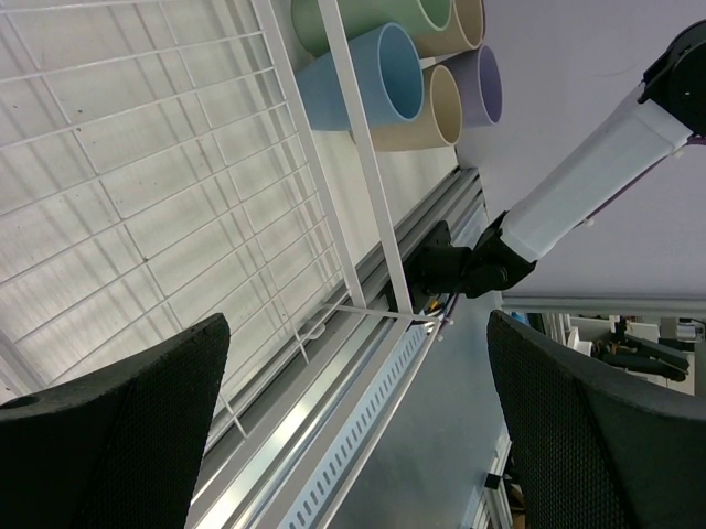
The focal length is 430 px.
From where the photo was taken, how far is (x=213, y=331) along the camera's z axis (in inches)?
5.30

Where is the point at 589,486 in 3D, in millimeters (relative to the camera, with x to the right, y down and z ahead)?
(43, 41, 80)

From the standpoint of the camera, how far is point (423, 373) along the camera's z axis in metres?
0.602

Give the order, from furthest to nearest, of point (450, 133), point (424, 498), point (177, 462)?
point (424, 498) > point (450, 133) > point (177, 462)

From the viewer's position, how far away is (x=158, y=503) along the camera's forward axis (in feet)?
0.324

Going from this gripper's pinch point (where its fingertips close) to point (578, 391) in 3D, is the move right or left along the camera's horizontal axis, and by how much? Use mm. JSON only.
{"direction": "right", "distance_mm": 44}

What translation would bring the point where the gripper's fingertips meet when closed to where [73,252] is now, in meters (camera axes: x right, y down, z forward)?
(-0.161, -0.026, 0.095)

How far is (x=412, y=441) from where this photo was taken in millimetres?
567

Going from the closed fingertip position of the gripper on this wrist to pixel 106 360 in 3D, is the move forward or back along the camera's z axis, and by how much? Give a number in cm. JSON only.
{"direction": "forward", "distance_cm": 10.8}

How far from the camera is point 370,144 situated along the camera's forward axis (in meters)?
0.336

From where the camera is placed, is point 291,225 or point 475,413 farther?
point 475,413

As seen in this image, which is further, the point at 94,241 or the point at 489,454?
the point at 489,454

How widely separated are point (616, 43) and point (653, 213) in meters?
0.281

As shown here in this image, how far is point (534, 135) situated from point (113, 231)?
26.89 inches

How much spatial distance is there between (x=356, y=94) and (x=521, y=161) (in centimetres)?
53.8

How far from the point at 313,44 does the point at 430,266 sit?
302mm

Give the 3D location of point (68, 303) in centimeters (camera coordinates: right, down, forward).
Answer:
(-16.4, 2.1, 24.1)

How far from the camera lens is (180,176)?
30.1 cm

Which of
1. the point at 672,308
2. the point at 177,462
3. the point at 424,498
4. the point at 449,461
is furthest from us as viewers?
the point at 672,308

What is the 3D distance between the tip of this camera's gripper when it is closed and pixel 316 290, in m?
0.271

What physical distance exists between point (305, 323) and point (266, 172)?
0.467 feet

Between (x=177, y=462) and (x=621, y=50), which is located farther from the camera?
(x=621, y=50)

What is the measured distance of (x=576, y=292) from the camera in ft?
2.803

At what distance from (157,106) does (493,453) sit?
33.02 inches

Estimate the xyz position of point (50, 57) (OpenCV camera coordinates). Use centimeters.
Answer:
(-17.1, -11.5, 23.6)

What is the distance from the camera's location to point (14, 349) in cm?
22.0

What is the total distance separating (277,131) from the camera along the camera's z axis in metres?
0.381
